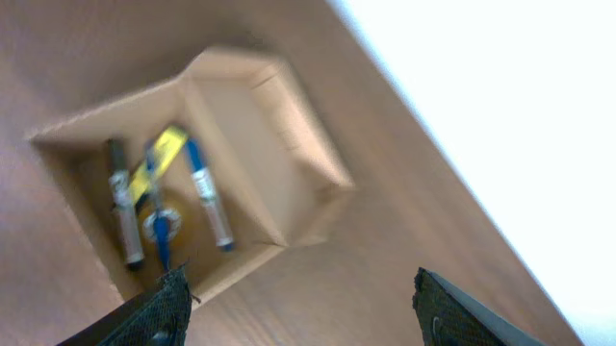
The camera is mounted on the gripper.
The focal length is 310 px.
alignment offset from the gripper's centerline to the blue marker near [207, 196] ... left by 12.0 centimeters, then down by 11.3 centimeters
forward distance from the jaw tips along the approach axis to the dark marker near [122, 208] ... 21.0 centimeters
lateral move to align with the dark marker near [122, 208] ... left by 19.5 centimeters
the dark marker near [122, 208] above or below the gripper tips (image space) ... above
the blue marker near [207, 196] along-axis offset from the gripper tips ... 25.9 centimeters
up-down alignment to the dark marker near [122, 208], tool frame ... down by 10.0 centimeters
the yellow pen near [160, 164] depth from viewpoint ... 36.2 centimeters
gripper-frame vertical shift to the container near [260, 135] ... down by 4.5 centimeters
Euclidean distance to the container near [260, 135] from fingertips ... 29.9 centimeters
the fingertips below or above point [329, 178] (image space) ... below
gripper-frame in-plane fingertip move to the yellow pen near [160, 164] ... left by 17.1 centimeters, then down by 7.2 centimeters
